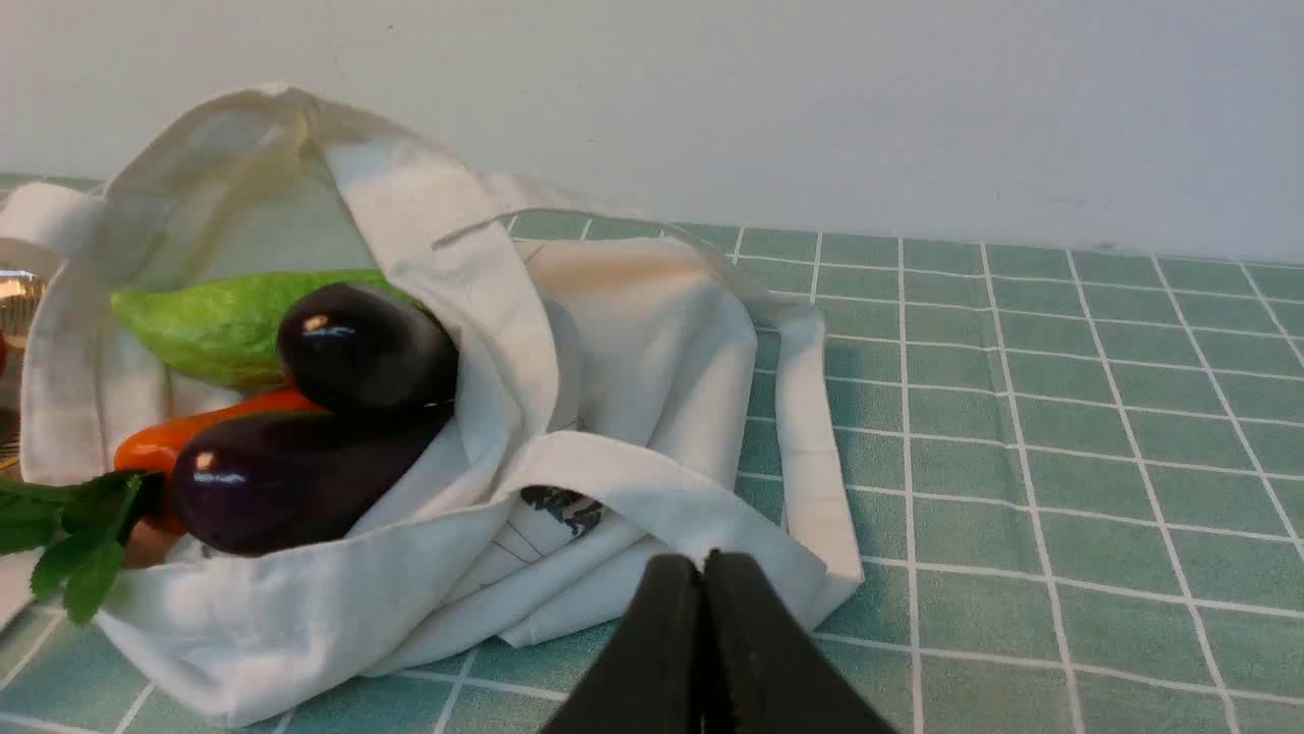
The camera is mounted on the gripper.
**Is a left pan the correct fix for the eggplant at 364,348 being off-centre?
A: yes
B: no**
A: yes

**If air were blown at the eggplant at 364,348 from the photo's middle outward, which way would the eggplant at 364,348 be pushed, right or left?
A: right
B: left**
B: left

